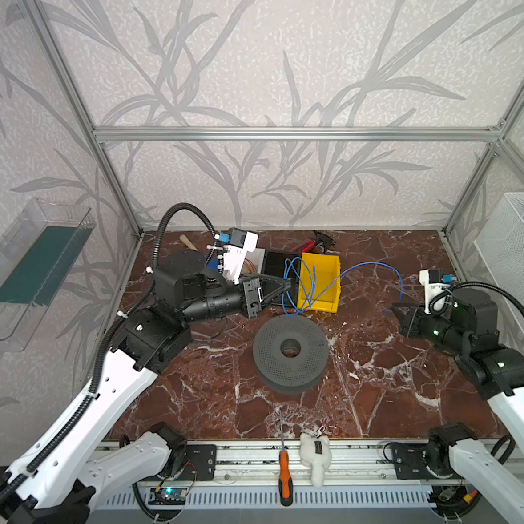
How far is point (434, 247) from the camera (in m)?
1.193
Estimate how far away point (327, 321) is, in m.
0.994
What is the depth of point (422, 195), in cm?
117.2
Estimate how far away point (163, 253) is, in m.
1.171
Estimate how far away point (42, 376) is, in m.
0.790
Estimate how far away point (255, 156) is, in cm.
104.9
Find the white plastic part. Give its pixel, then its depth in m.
(315, 451), 0.736 m
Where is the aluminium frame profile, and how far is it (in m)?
(102, 135), 0.957 m
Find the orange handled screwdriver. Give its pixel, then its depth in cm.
(285, 485), 69.8 cm
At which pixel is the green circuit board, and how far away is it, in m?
(162, 496), 0.721 m
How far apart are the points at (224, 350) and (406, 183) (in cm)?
82.5
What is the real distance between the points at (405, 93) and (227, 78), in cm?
48.8
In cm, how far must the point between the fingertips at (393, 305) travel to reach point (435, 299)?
12.7
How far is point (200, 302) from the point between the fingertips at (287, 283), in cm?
16.4
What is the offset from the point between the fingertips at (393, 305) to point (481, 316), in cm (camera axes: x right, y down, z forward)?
6.6, -1.6, -22.2
